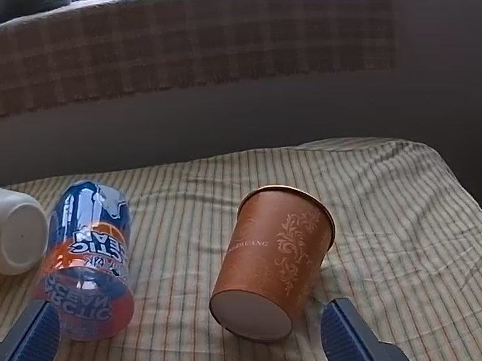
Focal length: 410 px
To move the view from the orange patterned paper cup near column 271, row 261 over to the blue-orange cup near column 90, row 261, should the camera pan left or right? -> left
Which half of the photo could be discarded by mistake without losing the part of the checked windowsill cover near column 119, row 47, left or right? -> right
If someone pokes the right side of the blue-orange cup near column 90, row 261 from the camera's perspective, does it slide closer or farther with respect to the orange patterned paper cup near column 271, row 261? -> farther
